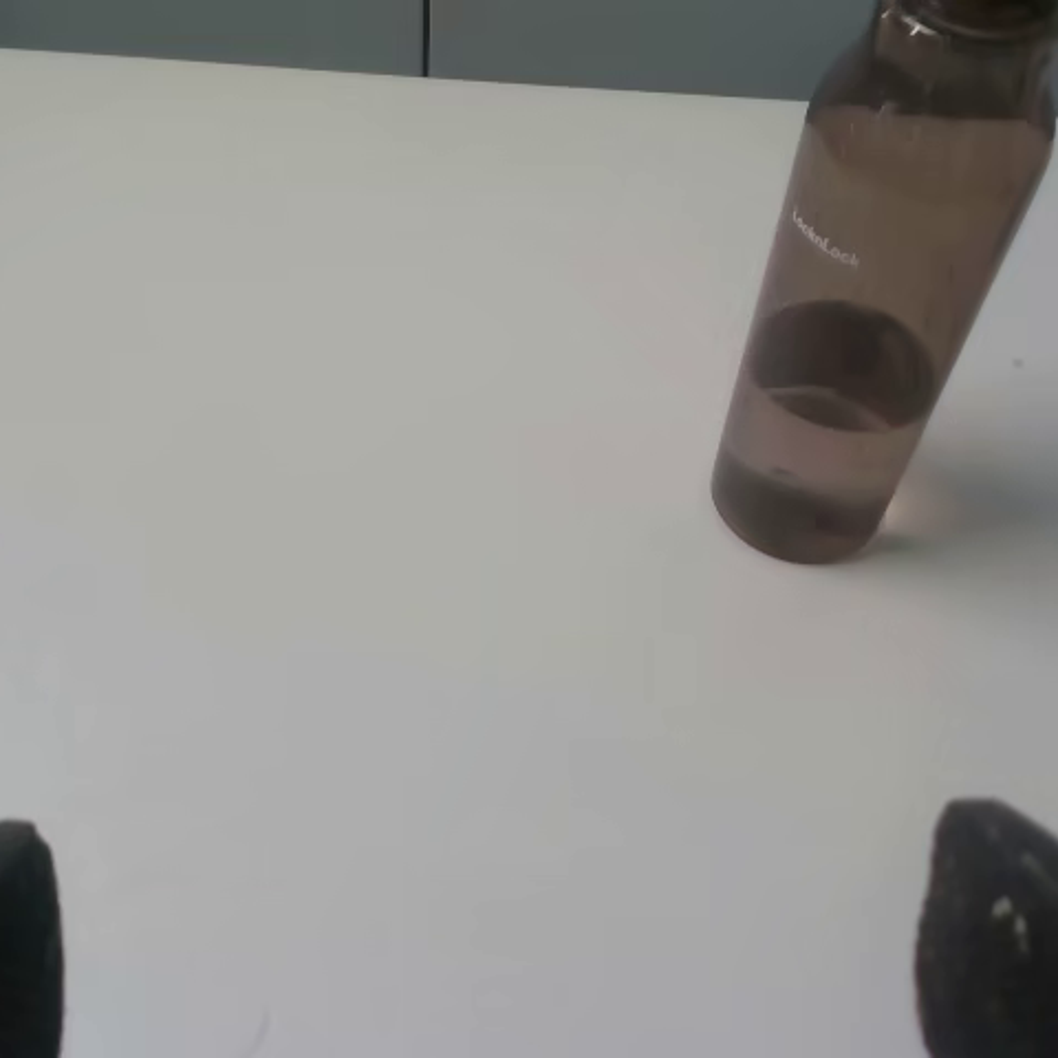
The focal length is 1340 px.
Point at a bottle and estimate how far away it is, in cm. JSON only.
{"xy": [869, 287], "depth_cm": 37.4}
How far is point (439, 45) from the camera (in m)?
0.76
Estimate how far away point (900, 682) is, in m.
0.43
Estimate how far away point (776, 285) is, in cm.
39.8
